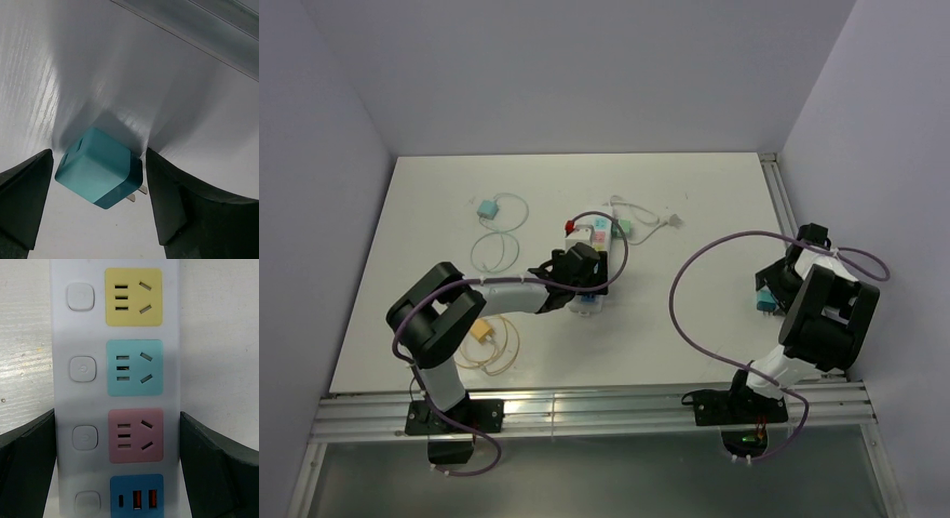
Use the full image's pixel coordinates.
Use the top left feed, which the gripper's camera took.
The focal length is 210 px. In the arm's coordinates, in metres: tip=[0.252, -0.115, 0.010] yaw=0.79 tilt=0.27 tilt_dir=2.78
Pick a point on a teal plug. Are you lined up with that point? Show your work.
Teal plug: at (99, 175)
Going straight down, the gripper lands at: (98, 154)
Error right in the picture ≈ 0.004 m
Error up in the picture ≈ 0.004 m
Picture right, in the arm's axes = (cos(yaw), sin(yaw)) = (cos(0.79), sin(0.79)) = (0.704, 0.710)
Picture up, in the arm's axes = (-sin(yaw), cos(yaw)) = (-0.710, 0.704)
Move = error right · picture right + error up · picture up = 0.004 · (0.704, 0.710) + 0.004 · (-0.710, 0.704) = (0.000, 0.006) m
New position = tip + move = (0.252, -0.115) + (0.000, 0.006) = (0.252, -0.109) m
Length of the move = √(0.000² + 0.006²) = 0.006 m
Lined up (within 0.02 m)? 0.006 < 0.02, so yes
